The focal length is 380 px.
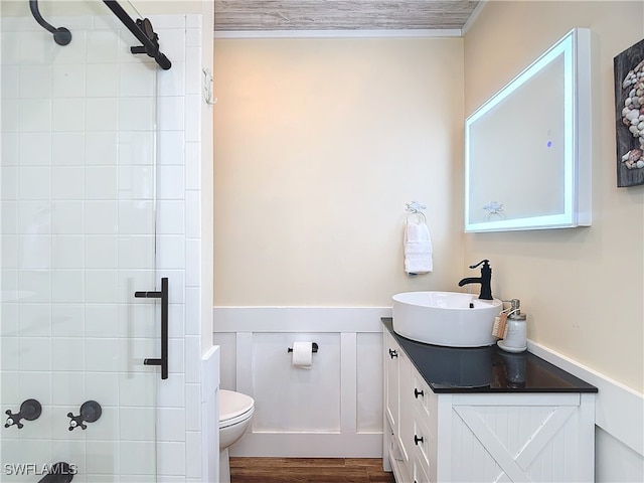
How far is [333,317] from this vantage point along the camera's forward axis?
2268 mm

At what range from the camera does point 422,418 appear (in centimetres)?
133

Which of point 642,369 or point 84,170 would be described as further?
point 84,170

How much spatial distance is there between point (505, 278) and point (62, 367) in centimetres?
176

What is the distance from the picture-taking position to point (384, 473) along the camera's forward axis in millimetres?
2133

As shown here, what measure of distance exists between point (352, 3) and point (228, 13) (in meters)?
0.68

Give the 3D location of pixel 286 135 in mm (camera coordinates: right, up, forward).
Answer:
(-213, 632, 2277)

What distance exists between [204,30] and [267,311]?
148 centimetres

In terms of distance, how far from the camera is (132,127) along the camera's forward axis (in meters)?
1.30

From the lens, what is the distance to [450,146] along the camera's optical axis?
2291mm

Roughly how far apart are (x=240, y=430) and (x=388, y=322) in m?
0.94

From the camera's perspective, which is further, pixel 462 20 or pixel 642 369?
pixel 462 20

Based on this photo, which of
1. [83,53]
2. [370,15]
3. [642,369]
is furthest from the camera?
[370,15]

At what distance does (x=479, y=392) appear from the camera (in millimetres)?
1144

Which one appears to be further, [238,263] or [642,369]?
[238,263]

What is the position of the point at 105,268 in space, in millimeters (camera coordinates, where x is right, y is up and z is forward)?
(-721, -89, 1271)

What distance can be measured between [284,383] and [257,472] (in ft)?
1.59

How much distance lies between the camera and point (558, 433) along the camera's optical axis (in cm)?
116

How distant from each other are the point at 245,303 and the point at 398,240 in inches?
39.1

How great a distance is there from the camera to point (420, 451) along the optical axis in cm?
136

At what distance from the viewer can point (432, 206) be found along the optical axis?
2.29m

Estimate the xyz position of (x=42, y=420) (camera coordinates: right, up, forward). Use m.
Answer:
(-0.84, -0.54, 1.15)

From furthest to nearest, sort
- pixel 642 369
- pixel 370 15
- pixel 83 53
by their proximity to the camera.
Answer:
pixel 370 15 → pixel 83 53 → pixel 642 369
